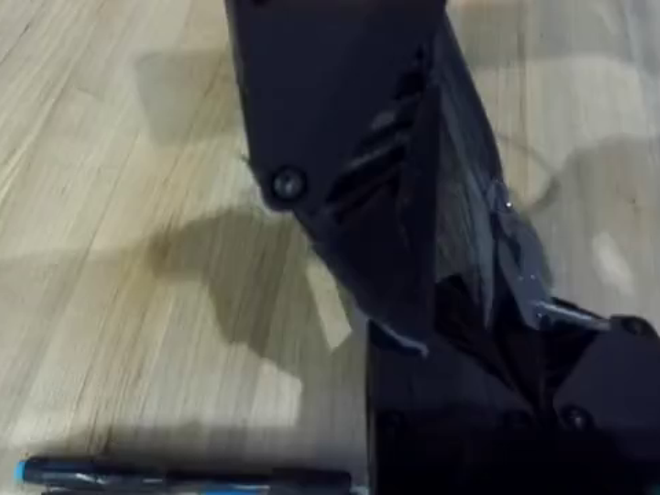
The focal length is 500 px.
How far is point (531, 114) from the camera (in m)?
0.339
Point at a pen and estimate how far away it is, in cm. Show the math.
Location: (182, 473)
Opposite edges: (15, 475), (351, 475)
Size in the image = 351 - 15 = 336 px
Physical size ≈ 12.8 cm
Distance = focal length * physical size / size in the image = 500 * 12.8 / 336 = 19.0 cm
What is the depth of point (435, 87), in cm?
11.2
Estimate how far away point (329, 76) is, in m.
0.091
